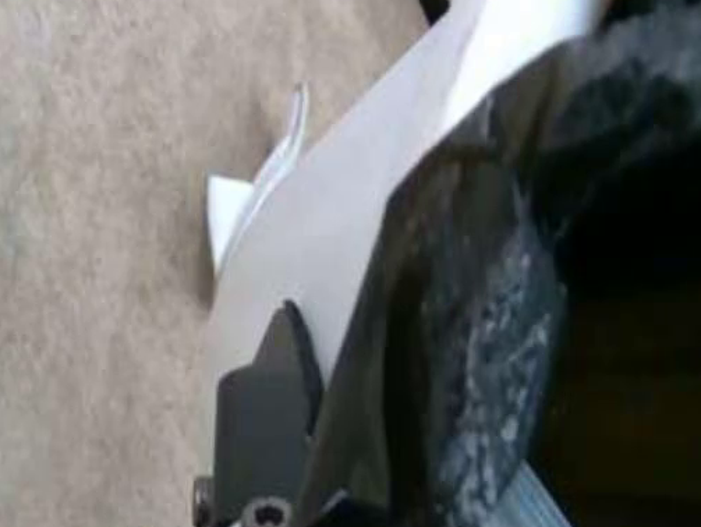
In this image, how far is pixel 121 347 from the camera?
0.52m

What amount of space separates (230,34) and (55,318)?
1.245 ft

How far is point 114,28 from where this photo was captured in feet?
1.98

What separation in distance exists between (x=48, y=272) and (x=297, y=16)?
1.756 ft

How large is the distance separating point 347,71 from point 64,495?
69.8cm

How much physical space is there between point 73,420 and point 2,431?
57mm

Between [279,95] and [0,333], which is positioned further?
[279,95]

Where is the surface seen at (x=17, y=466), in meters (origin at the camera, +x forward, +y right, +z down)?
(0.415, -0.219, 0.099)

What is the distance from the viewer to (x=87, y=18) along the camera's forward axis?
1.896 ft

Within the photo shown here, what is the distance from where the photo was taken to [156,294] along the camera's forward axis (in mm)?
569

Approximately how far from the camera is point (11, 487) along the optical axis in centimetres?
40.8

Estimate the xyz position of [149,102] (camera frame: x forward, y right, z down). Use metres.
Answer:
(0.623, -0.186, -0.112)

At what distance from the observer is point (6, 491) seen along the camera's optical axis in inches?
15.87

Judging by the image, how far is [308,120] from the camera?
0.89m

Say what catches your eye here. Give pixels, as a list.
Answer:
- bag (474, 317)

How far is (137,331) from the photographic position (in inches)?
21.22
